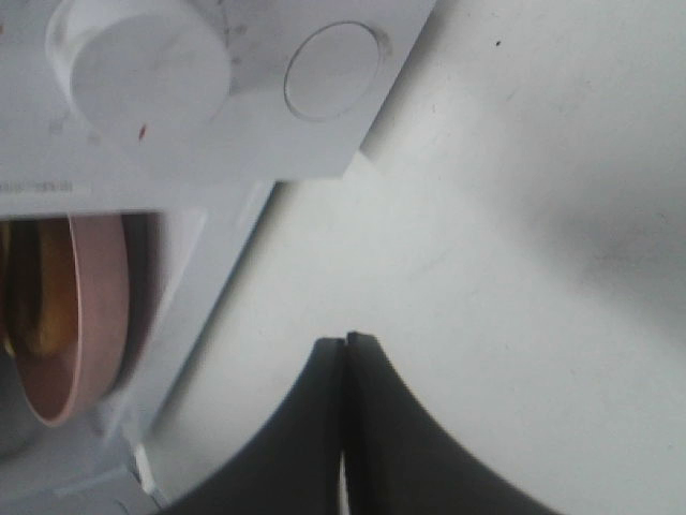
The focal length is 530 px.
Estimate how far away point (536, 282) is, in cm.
17.3
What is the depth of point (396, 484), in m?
0.065
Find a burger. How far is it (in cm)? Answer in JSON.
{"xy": [27, 290], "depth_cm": 33.6}
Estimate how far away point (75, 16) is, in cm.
11.5
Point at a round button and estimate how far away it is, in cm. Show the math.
Pixel: (331, 69)
Edge pixels: (295, 114), (367, 27)
Apparent span = sqrt((367 - 295)^2 + (114 - 27)^2) = 113 px
Physical span: about 3.4 cm
Depth = focal length * physical span / apparent span = 530 * 3.4 / 113 = 15.9 cm
